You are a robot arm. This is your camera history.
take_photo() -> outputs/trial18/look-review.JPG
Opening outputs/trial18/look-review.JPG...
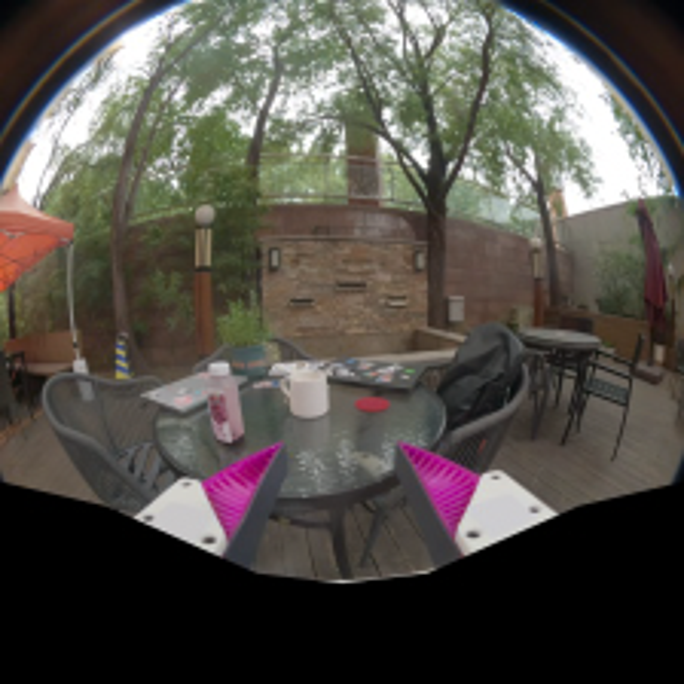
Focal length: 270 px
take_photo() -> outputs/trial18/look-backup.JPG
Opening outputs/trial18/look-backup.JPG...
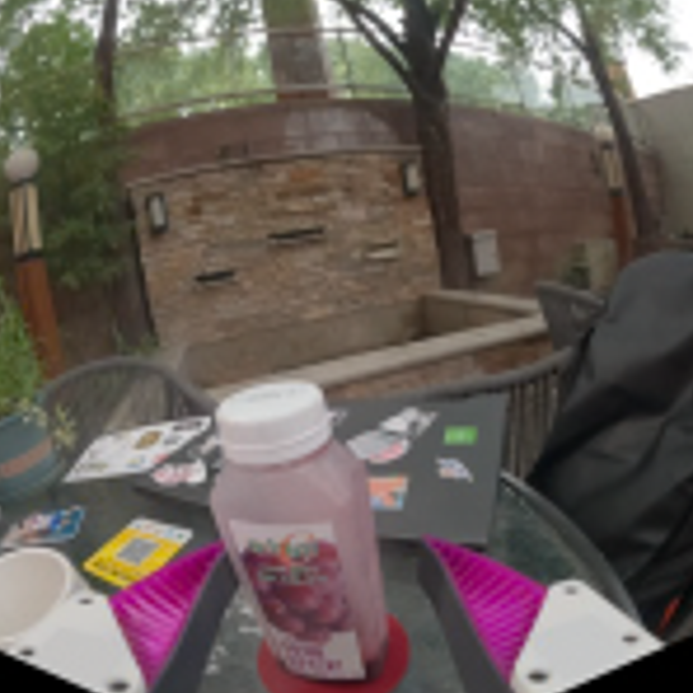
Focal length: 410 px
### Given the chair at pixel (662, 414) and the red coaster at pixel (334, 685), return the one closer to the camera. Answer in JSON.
{"value": "red coaster"}

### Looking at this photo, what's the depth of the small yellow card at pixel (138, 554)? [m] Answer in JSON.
{"value_m": 0.3}

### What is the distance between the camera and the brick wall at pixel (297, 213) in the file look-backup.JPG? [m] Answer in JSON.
{"value_m": 3.2}

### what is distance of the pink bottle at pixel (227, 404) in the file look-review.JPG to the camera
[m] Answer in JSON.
{"value_m": 0.5}

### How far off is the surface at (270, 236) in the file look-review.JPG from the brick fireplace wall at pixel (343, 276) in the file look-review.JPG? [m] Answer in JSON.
{"value_m": 1.2}

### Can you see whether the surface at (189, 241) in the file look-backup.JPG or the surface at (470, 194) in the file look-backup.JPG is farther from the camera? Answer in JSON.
{"value": "surface at (470, 194) in the file look-backup.JPG"}

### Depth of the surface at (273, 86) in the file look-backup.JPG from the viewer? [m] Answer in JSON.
{"value_m": 3.0}

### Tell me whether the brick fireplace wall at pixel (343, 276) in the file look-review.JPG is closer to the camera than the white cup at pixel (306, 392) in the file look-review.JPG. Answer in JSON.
{"value": false}

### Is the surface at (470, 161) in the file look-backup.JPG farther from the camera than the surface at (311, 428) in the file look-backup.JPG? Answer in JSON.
{"value": true}

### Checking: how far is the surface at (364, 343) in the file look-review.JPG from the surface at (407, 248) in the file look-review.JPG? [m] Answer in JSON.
{"value_m": 1.6}

